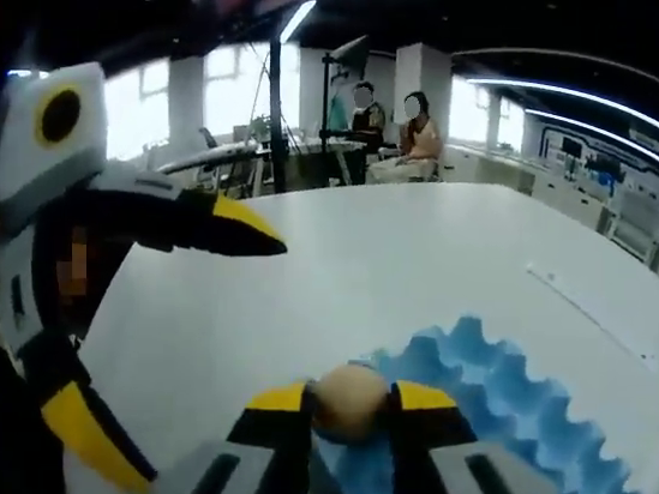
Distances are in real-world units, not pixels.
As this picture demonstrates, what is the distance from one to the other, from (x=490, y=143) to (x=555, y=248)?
579.2 centimetres

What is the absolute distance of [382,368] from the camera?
0.14 metres

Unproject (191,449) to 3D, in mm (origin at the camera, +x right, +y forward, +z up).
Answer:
(-92, 102, -123)

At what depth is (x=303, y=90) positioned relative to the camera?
3802 mm

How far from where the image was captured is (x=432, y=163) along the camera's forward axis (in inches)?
77.45

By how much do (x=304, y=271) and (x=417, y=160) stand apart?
199.8 cm

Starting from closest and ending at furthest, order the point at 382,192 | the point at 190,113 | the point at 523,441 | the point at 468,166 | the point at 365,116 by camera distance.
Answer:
the point at 523,441, the point at 382,192, the point at 365,116, the point at 468,166, the point at 190,113

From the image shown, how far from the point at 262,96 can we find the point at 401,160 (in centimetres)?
284.3

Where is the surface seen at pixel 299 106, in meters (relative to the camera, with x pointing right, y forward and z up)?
(-0.567, 3.913, 2.478)

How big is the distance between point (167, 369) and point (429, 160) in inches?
86.80

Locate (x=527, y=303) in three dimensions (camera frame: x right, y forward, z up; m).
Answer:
(0.222, 0.215, -0.060)

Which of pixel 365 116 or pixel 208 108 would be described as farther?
pixel 208 108

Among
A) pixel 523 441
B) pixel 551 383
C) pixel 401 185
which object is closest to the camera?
pixel 523 441

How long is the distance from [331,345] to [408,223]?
28.5cm

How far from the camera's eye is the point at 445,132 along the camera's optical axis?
3703 mm

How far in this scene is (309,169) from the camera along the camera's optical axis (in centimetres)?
196.9

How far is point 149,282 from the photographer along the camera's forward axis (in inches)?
10.38

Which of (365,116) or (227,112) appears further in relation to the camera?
(227,112)

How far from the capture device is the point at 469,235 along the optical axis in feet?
1.22

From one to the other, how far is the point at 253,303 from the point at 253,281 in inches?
1.52

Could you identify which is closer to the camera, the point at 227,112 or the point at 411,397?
the point at 411,397

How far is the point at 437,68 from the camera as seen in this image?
3.05 metres

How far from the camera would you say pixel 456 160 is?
9.155ft
